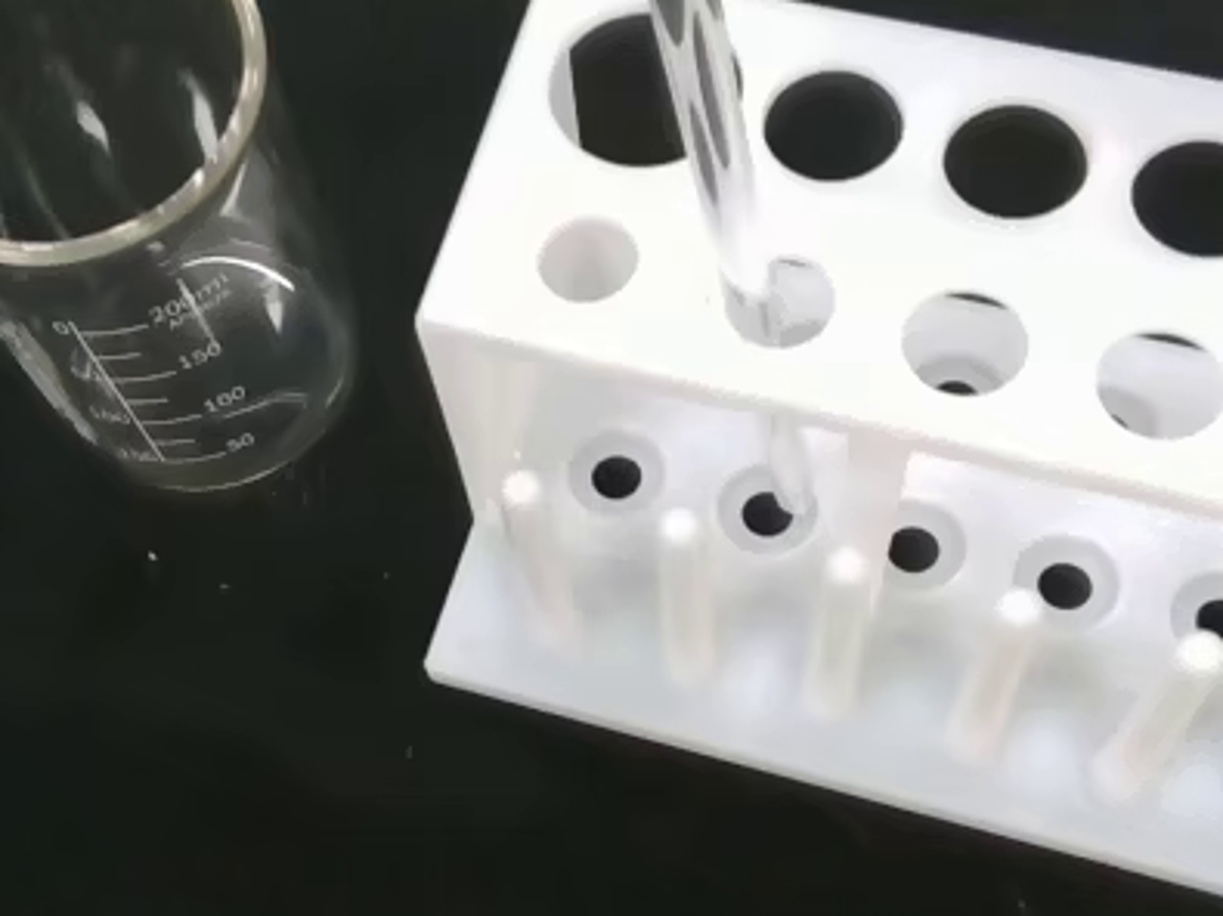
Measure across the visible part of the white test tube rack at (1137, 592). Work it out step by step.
Actual size ~ 13.2 cm
Edges: (931, 816), (1082, 61)
Apparent size = sqrt((1082 - 931)**2 + (816 - 61)**2) = 770 px
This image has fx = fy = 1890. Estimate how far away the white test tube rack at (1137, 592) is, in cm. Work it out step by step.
Depth = focal length * actual size / apparent size = 1890 * 13.2 / 770 = 32.4 cm
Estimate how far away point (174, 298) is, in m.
0.315
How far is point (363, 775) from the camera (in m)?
0.359
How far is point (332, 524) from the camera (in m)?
0.378
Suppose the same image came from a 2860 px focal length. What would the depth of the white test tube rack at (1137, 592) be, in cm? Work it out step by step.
Depth = focal length * actual size / apparent size = 2860 * 13.2 / 770 = 49.0 cm
